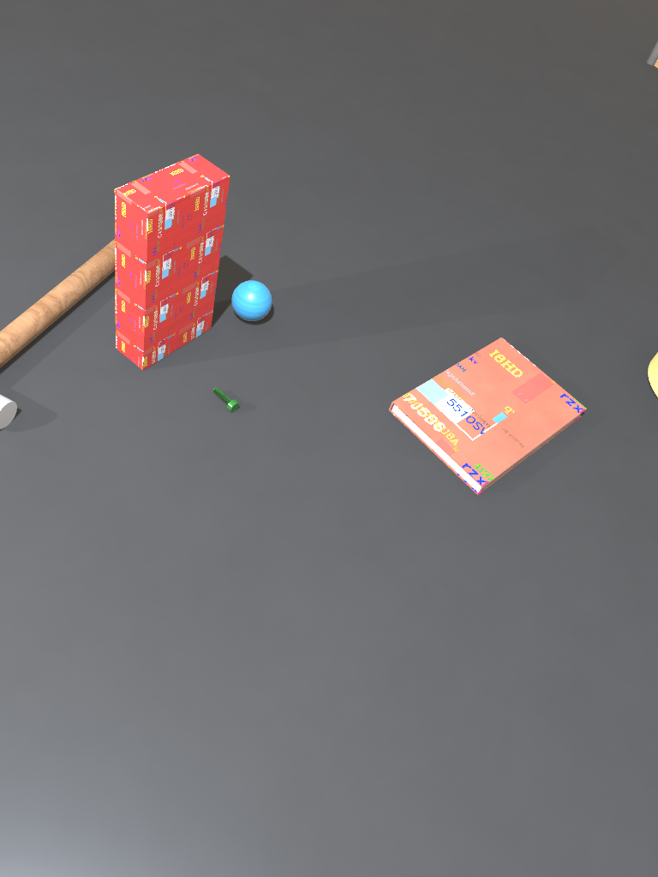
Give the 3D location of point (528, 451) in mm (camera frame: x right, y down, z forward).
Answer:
(202, 13, 768)

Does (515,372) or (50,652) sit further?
(515,372)

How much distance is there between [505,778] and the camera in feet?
1.880

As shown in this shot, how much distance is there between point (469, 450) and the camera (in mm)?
753

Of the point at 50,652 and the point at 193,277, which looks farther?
the point at 193,277

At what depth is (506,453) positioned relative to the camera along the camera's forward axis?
76.1cm

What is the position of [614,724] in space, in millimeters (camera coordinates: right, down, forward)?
(233, 233, 619)

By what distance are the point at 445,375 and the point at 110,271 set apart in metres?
0.372

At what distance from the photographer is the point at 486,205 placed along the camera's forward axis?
106.6 cm

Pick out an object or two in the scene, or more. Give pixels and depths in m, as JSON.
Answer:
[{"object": "box", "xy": [167, 257], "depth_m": 0.661}, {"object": "bolt", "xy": [226, 400], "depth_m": 0.734}]

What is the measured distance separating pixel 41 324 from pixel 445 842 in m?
0.568

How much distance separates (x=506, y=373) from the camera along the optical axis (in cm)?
83.4

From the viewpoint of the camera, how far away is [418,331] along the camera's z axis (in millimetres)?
869

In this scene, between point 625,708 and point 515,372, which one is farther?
point 515,372

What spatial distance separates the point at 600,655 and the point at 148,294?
505 mm

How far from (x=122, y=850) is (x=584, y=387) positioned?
0.656 meters

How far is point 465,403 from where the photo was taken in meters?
0.792

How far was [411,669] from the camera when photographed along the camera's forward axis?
611 millimetres
